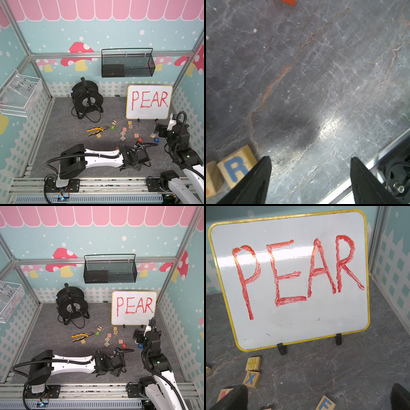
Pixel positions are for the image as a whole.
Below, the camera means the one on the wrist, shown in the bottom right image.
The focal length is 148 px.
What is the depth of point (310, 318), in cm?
38.4
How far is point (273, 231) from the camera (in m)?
0.33
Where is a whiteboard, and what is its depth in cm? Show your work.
Location: (294, 326)
Edges: (221, 288), (368, 273)
Size in pixels = sqrt((368 - 221)^2 + (288 - 273)^2) = 148 px
True size ≈ 35.3 cm
Depth = focal length * true size / size in pixels = 148 * 35.3 / 148 = 35.3 cm
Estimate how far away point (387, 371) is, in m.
0.35
